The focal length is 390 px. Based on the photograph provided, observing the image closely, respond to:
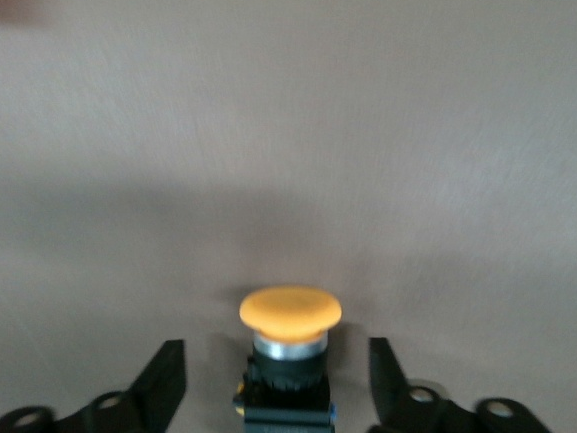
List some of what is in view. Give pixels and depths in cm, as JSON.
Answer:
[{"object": "button", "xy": [289, 310], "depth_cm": 14.5}]

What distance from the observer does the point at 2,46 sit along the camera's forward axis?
17.6cm

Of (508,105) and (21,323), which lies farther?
(21,323)

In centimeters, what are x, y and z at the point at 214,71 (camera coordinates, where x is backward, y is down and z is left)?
(-16.6, -6.2, 3.2)

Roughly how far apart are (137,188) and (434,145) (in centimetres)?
12.9

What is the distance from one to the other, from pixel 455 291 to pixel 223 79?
13.4cm

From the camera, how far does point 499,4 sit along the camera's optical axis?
0.15 metres

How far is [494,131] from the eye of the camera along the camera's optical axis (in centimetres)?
15.6

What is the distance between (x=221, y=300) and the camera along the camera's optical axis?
170mm

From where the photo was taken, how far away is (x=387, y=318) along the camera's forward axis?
164 mm

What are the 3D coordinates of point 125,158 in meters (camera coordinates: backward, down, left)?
(-0.172, -0.026, 0.072)

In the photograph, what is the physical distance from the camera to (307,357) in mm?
142

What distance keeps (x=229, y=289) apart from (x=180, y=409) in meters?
0.06

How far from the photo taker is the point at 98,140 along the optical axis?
0.568 feet

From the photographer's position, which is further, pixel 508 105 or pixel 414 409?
pixel 508 105

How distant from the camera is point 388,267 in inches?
6.41

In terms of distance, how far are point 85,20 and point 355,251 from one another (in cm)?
15.6

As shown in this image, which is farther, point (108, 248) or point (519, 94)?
point (108, 248)
